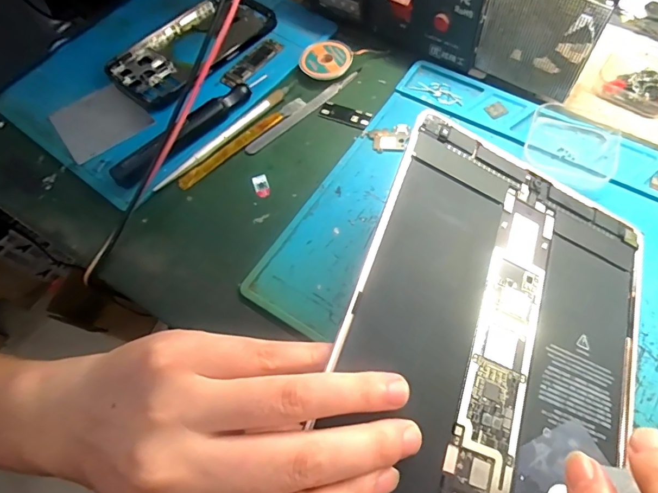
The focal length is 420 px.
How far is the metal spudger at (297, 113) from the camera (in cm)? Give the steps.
Edge pixels: (246, 153), (357, 72)
Real size across the view: about 11.4 cm
Apparent size = sqrt((357 - 246)^2 + (153 - 72)^2) = 137 px
Depth = focal length * real size / apparent size = 420 * 11.4 / 137 = 34.9 cm
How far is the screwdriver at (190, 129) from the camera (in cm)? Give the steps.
Edge pixels: (115, 182), (249, 85)
Real size across the view: about 12.9 cm
Apparent size = sqrt((249 - 115)^2 + (182 - 85)^2) = 165 px
Depth = focal length * real size / apparent size = 420 * 12.9 / 165 = 32.8 cm
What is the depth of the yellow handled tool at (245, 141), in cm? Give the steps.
Edge pixels: (178, 186), (300, 98)
Real size across the view: about 12.0 cm
Apparent size = sqrt((300 - 178)^2 + (186 - 98)^2) = 150 px
Depth = focal length * real size / apparent size = 420 * 12.0 / 150 = 33.6 cm
